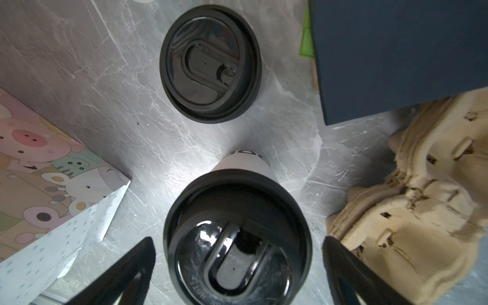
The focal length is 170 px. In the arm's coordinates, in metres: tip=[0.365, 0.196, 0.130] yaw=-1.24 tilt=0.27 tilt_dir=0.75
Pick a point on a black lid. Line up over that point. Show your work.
Black lid: at (211, 56)
Where the gripper would land: (236, 245)
Error right in the picture ≈ -0.025 m
Error up in the picture ≈ 0.105 m
Picture right, in the arm's axes = (cos(yaw), sin(yaw)) = (cos(-1.24), sin(-1.24)) = (0.325, -0.946)
Picture up, in the arm's axes = (-sin(yaw), cos(yaw)) = (0.946, 0.325)
Move = error right * picture right + error up * picture up = -0.025 * (0.325, -0.946) + 0.105 * (0.946, 0.325) = (0.091, 0.058) m
New position = tip + move = (0.365, 0.196) + (0.091, 0.058) = (0.456, 0.254) m
Length of the move = sqrt(0.091^2 + 0.058^2) = 0.108 m
Lined up already (within 0.02 m)? 0.108 >= 0.02, so no
